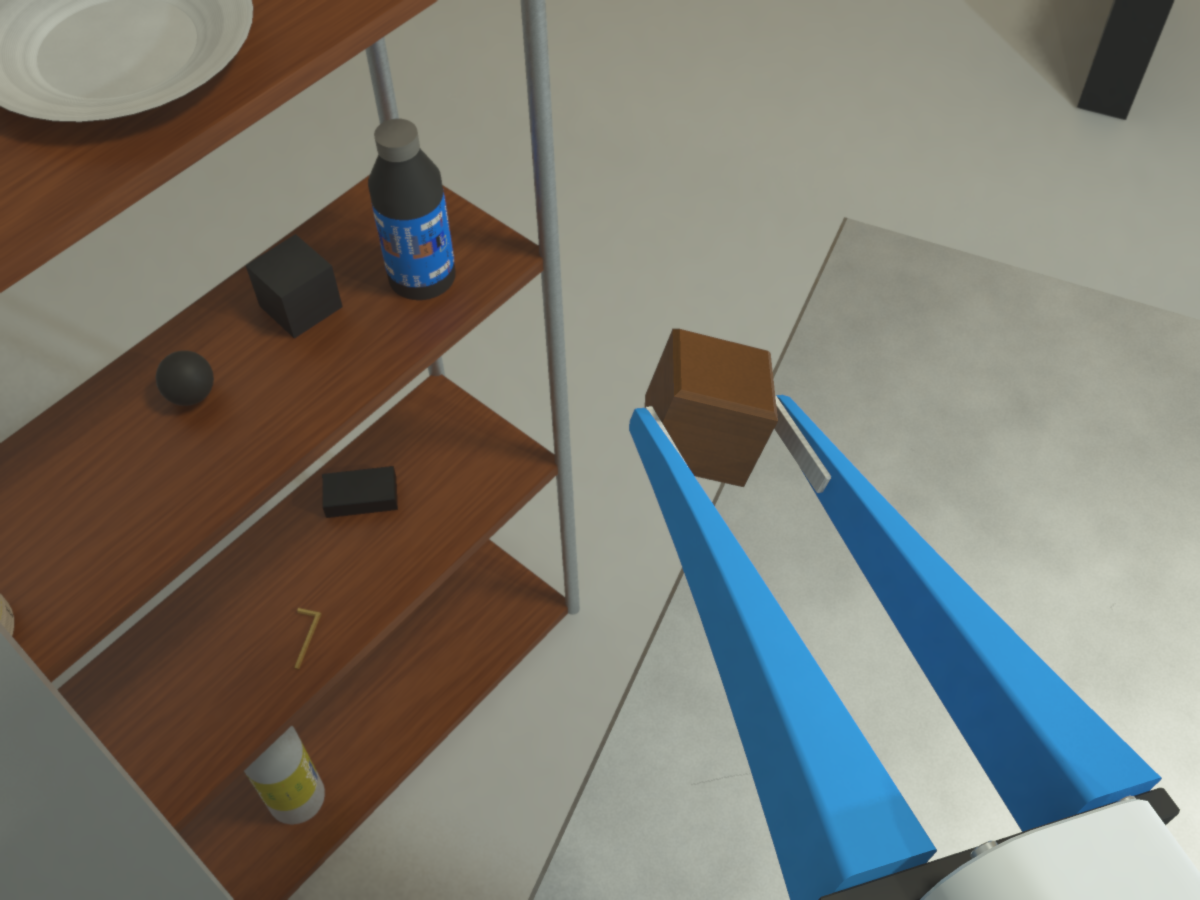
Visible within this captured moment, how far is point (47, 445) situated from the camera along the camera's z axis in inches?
36.09

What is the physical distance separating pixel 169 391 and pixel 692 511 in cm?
71.4

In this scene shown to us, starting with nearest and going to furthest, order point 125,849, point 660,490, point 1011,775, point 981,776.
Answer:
point 1011,775 < point 660,490 < point 981,776 < point 125,849

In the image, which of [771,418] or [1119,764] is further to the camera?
[771,418]

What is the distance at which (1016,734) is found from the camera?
25.7cm

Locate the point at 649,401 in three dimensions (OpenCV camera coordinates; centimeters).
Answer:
(1.2, -1.2, 31.7)

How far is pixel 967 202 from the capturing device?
1.878 meters

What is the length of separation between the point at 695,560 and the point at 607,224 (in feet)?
5.342

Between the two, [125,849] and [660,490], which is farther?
[125,849]

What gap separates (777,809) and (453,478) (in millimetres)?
1022

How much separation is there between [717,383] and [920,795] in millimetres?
200

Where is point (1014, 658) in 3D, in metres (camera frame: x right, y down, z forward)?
(0.085, 0.043, 0.265)

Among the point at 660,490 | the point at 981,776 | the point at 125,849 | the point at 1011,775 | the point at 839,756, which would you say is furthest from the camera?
the point at 125,849

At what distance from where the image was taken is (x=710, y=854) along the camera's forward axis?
41.6cm

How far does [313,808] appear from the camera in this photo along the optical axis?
1338 millimetres

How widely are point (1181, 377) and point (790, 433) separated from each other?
0.952ft

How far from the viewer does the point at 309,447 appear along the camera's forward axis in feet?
2.993

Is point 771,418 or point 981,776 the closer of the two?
point 771,418

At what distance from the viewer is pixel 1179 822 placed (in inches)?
16.54

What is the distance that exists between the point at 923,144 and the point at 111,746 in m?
1.438

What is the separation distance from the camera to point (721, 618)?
0.261m

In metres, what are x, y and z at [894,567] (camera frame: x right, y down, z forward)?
(0.065, 0.026, 0.284)

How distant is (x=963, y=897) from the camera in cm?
21.2
